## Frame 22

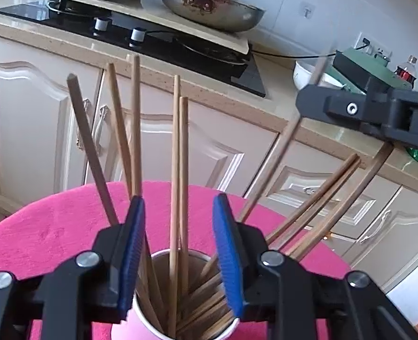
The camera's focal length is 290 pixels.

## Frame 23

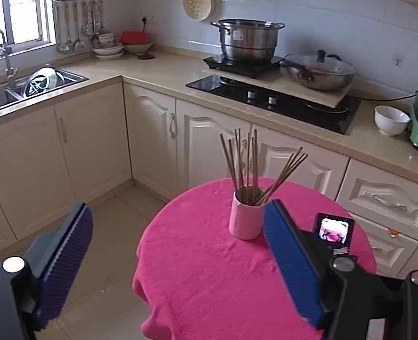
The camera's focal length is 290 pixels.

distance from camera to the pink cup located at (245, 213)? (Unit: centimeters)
About 64.1 centimeters.
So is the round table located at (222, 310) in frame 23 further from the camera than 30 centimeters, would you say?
yes
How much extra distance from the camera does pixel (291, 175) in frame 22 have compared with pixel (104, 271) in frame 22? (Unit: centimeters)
Around 59.9 centimeters, I think.
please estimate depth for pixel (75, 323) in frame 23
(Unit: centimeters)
Around 108.3 centimeters.
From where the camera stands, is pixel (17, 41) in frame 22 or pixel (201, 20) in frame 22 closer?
I'd say pixel (17, 41) in frame 22.
